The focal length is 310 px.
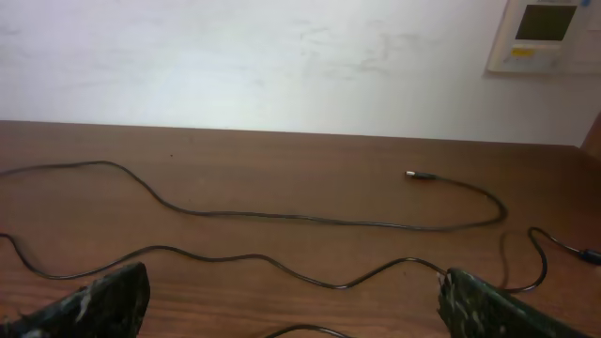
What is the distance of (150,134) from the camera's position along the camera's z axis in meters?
0.594

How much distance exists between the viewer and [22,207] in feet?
1.275

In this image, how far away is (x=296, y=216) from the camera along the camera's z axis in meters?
0.387

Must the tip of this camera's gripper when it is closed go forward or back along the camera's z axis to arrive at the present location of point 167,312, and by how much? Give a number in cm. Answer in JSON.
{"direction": "forward", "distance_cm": 17.4}

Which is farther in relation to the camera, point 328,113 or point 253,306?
point 328,113

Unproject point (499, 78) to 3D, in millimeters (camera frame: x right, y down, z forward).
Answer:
(374, -168, 562)

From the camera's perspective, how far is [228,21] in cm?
52.9

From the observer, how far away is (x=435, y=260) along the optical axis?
0.333 metres

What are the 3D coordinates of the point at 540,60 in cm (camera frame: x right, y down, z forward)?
(43.0, -19.2, 53.5)

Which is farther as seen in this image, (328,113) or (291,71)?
(328,113)

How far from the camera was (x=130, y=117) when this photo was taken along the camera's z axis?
0.626 m

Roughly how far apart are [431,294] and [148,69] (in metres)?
0.588

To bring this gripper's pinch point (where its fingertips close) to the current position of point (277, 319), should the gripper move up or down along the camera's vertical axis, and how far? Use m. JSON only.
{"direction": "down", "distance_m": 0.098}

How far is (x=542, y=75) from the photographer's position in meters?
0.556

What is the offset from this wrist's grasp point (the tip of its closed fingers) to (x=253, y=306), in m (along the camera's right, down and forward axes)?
(-0.041, 0.091, 0.182)

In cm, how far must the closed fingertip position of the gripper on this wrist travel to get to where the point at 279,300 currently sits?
20.8

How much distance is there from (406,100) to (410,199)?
0.240 m

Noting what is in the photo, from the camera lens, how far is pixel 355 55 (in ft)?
1.810

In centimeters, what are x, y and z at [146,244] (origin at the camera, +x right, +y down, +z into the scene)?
(-16.9, 8.5, 34.0)

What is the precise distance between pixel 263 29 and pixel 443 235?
436mm

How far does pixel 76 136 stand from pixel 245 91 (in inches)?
13.07

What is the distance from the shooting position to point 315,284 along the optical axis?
300mm

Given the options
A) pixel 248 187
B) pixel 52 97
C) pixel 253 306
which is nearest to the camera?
pixel 253 306

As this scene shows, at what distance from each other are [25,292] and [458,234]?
0.460 metres

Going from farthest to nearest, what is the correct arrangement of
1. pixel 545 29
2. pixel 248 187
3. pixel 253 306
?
pixel 545 29 → pixel 248 187 → pixel 253 306

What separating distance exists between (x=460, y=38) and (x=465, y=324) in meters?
0.576
